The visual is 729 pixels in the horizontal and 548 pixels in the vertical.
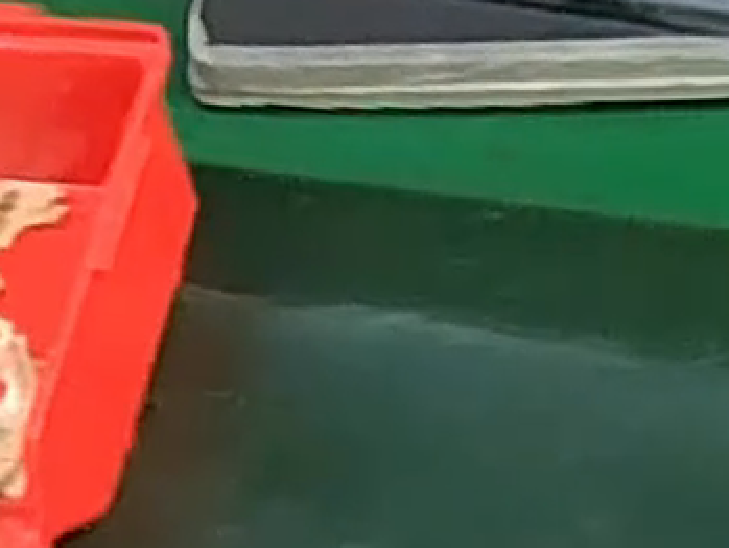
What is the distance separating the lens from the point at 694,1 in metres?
0.47

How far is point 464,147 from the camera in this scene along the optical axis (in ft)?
1.54

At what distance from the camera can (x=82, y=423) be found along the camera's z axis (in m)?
0.37

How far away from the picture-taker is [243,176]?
0.46 m

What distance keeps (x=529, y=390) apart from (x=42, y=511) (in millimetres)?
126

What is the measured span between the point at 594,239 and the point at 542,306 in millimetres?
28

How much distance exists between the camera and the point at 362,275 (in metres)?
0.44

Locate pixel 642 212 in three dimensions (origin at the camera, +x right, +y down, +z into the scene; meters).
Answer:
(0.077, -0.017, 0.448)

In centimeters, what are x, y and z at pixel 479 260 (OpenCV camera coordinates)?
(3.1, -0.4, 43.9)

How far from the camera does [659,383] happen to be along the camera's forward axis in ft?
1.35

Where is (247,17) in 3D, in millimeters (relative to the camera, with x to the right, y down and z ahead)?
(-34, -75, 476)

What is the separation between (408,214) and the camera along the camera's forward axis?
0.45 metres

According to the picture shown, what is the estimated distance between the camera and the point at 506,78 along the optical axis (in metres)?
0.47

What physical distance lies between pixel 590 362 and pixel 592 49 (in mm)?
103

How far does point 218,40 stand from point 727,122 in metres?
0.15

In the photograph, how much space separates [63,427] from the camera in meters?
0.36

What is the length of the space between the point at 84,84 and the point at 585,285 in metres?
0.14

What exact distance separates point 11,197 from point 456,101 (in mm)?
128
